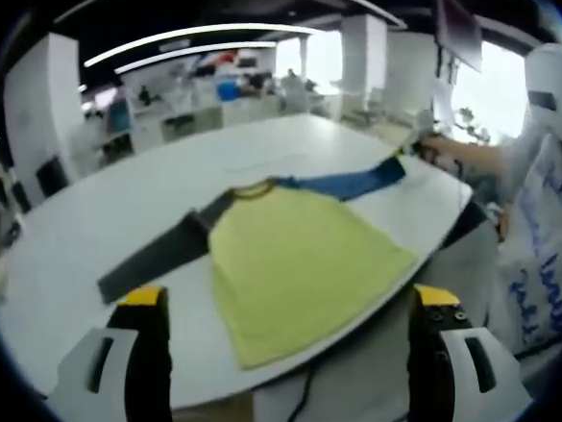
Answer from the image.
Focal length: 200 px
The point at (183, 322) appears at a camera distance of 28 cm.
The point at (185, 235) lies at a distance from the point at (353, 75) of about 474 cm.
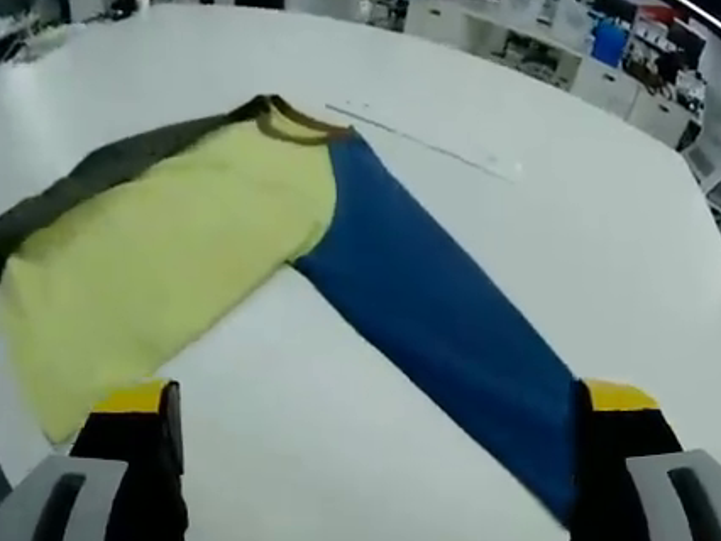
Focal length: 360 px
The point at (295, 508) appears at a camera distance of 17 cm.
The large white table at (552, 229) lies at a distance from the point at (327, 274) of about 26 cm.
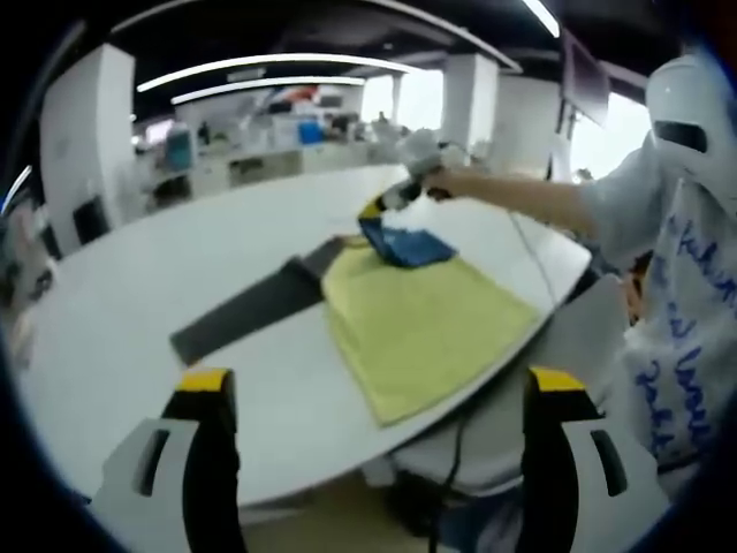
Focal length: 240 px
The yellow garment at (420, 328) appears at a camera distance of 38 cm.
The yellow garment at (420, 328) lies at a distance from the blue sleeve at (403, 244) of about 27 cm.
